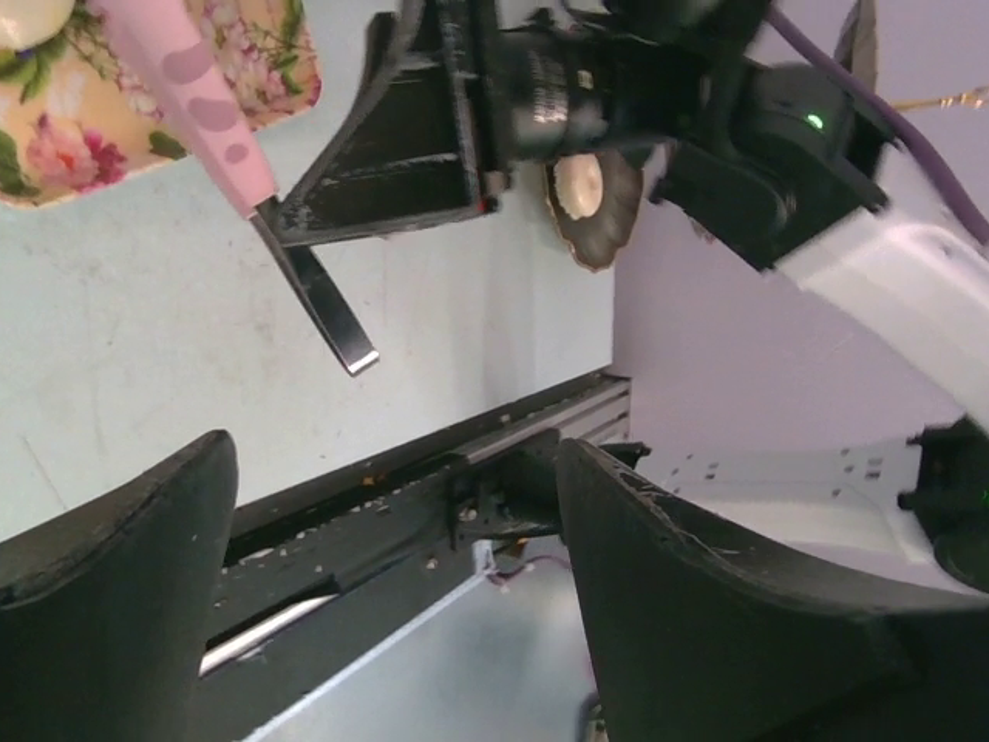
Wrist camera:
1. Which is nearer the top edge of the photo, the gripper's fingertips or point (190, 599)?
the gripper's fingertips
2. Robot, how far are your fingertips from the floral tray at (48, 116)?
about 254 millimetres
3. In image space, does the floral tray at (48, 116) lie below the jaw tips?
no
